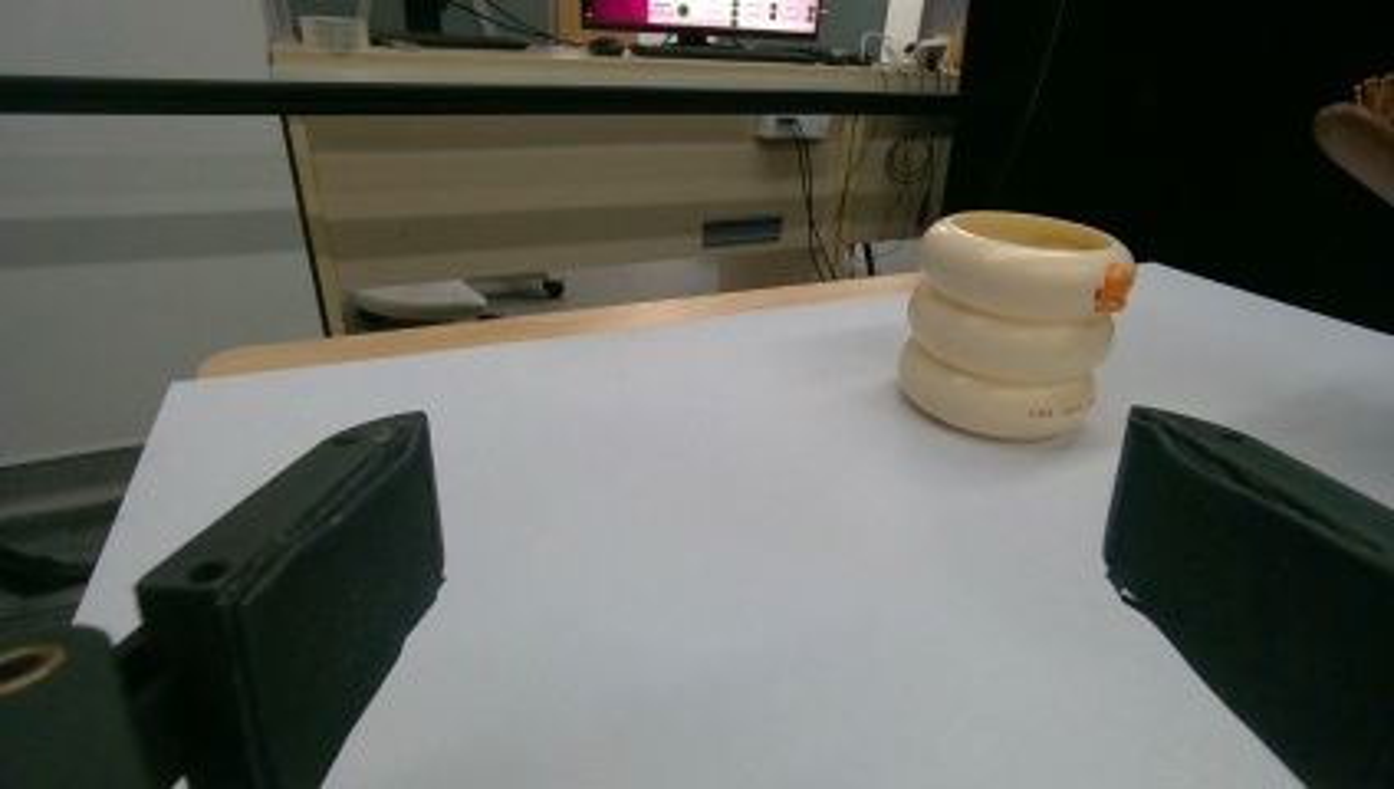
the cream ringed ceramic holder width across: 9.9 cm
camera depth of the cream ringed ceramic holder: 33.9 cm
